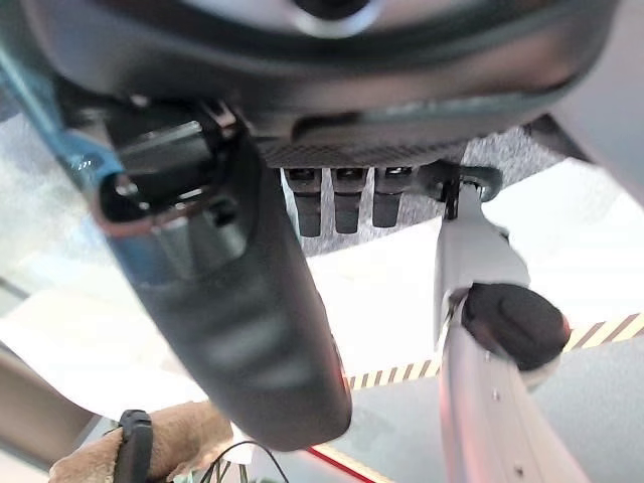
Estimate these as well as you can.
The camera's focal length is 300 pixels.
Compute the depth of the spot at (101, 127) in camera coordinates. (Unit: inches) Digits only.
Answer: 2.1
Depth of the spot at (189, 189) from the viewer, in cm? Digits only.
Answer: 6.2
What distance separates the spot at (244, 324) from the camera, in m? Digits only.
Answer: 0.075
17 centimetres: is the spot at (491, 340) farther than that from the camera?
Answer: yes
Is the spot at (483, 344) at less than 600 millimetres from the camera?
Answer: yes
